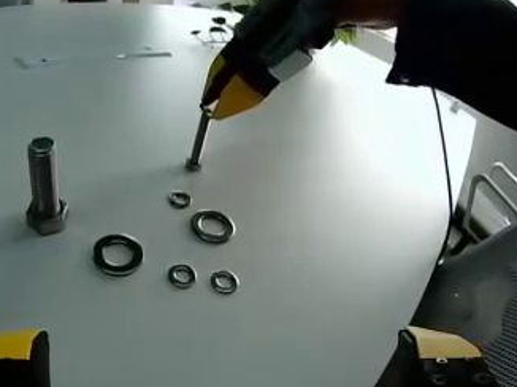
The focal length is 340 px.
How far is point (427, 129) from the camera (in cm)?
76.6
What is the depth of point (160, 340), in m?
0.180
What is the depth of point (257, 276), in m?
0.240
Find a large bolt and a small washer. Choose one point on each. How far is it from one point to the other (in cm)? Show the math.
Large bolt: at (45, 214), depth ≈ 21.2 cm
Small washer: at (108, 268), depth ≈ 20.8 cm
Offset across the image ≈ 5.9 cm
Depth offset = 21.2 - 20.8 = 0.4 cm
Distance = sqrt(offset across the image^2 + depth offset^2) = sqrt(5.9^2 + 0.4^2) = 5.9 cm
